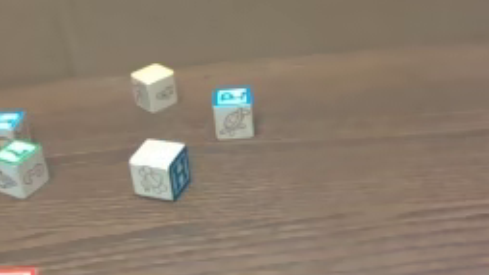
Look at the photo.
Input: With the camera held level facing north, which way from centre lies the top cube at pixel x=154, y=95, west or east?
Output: west
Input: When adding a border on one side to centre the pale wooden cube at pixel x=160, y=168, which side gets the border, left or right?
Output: left
